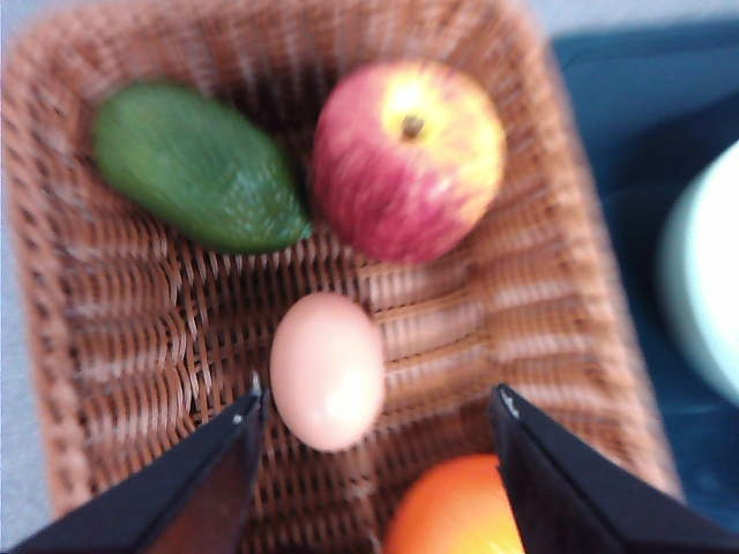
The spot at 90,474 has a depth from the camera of 17 cm.
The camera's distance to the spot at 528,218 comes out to 21 cm.
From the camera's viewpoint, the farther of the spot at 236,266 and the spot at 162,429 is the spot at 236,266.
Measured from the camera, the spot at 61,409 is 17 cm away.
